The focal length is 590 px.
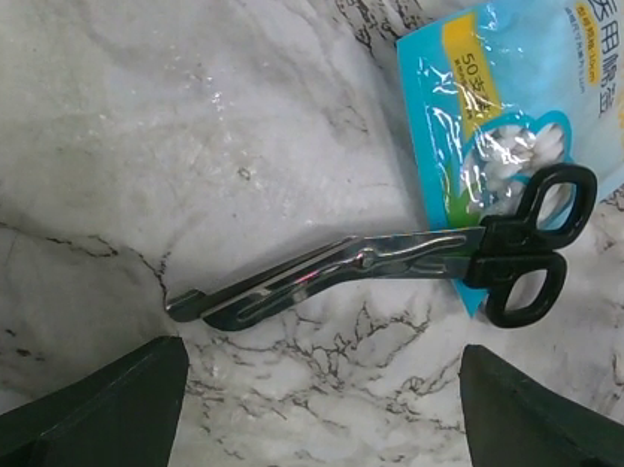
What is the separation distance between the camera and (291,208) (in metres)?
0.164

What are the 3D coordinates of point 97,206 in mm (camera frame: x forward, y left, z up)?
(138, 49, 6)

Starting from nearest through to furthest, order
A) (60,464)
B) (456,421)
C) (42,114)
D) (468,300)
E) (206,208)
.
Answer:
(60,464), (42,114), (206,208), (468,300), (456,421)

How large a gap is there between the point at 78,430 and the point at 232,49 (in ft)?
0.315

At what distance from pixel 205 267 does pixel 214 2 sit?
0.064 m

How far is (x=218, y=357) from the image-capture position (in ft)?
0.527

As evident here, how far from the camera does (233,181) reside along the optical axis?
15.4 cm

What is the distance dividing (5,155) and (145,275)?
1.58 inches

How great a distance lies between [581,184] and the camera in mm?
195

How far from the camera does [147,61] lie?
13.8 cm

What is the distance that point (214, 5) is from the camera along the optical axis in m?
0.144

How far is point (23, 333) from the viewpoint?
0.440ft

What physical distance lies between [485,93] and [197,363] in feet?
0.372

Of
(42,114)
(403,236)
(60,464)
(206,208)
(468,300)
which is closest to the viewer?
(60,464)

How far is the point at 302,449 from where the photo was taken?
0.182m

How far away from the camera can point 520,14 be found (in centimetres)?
17.6

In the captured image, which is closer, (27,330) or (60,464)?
(60,464)

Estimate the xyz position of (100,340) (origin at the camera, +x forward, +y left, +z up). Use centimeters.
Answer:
(14.3, 5.2, -2.6)

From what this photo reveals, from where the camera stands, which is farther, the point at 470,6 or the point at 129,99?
the point at 470,6

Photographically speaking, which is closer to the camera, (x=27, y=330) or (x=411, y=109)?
(x=27, y=330)

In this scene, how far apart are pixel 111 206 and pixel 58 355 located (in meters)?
0.038

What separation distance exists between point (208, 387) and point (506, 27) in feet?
0.442

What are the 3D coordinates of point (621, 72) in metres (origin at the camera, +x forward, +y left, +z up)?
(0.205, -0.109, 0.057)
